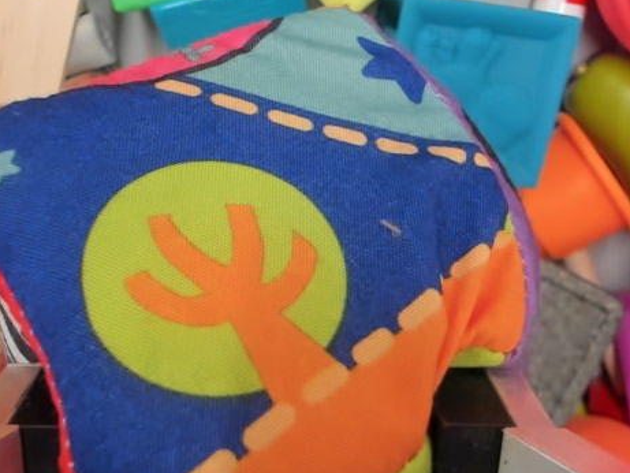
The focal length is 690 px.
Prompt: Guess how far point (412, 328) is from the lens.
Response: 84 millimetres

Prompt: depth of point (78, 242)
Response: 78 millimetres

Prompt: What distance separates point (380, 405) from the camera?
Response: 84 millimetres

